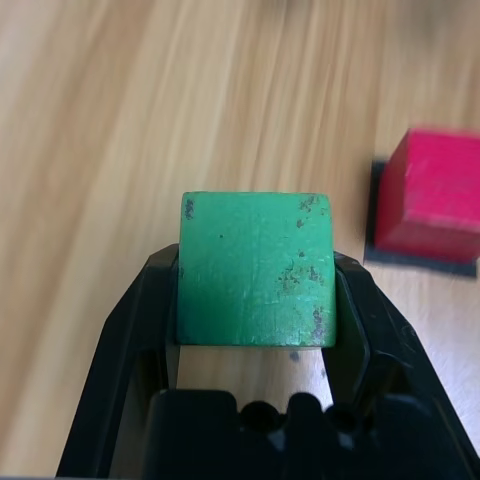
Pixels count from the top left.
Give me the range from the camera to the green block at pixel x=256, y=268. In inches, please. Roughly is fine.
4

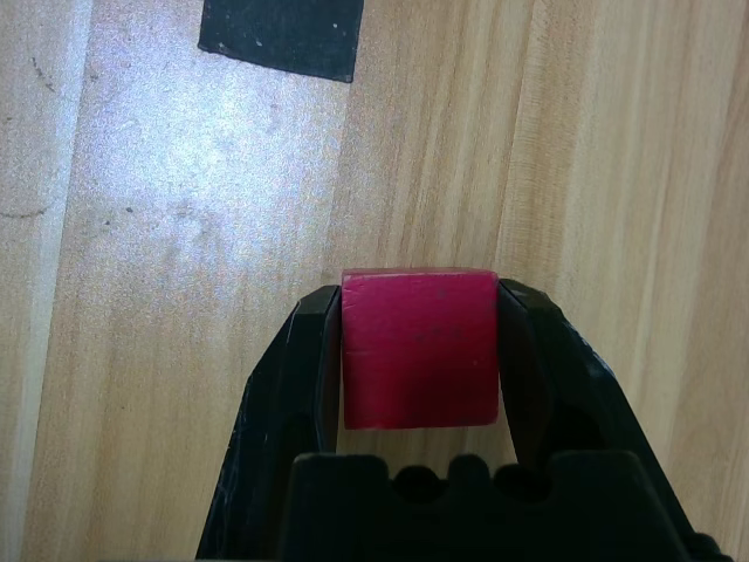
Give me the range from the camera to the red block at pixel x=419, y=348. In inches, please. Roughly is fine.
4

